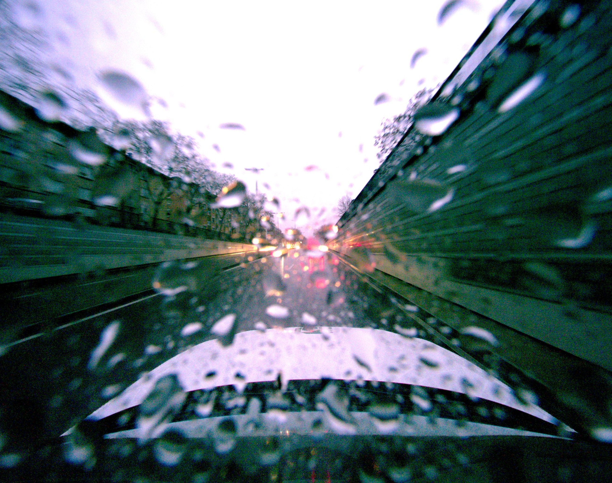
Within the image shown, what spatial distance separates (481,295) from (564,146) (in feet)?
7.74

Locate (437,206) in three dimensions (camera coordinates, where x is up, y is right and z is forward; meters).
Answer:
(0.76, 2.87, 5.17)

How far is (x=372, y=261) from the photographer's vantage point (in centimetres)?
1104

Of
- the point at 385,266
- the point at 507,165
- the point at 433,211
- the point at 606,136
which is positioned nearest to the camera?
the point at 606,136

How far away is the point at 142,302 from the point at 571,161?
8492mm

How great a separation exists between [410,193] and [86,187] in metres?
37.9

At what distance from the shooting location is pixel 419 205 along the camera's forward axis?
20.1 feet

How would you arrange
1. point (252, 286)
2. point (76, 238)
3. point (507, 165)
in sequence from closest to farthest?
point (507, 165)
point (252, 286)
point (76, 238)

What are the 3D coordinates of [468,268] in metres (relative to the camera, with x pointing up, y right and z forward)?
(-0.51, 2.92, 4.24)

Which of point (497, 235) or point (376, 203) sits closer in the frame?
point (497, 235)

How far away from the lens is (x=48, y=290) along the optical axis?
11.9 metres

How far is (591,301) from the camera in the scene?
7.69 ft

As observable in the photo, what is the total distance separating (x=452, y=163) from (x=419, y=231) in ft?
6.71

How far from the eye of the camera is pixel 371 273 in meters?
9.19

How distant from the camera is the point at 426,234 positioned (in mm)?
5755

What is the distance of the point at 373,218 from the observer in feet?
35.3

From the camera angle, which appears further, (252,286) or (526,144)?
(252,286)

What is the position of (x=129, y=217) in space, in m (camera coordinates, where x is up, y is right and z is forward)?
(3.38, -27.56, 34.88)

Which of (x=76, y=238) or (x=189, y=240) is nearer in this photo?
(x=76, y=238)

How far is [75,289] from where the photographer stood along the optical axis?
1331 centimetres

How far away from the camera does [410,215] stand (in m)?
6.65

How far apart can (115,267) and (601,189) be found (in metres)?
21.6

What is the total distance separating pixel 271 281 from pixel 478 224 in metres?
6.62
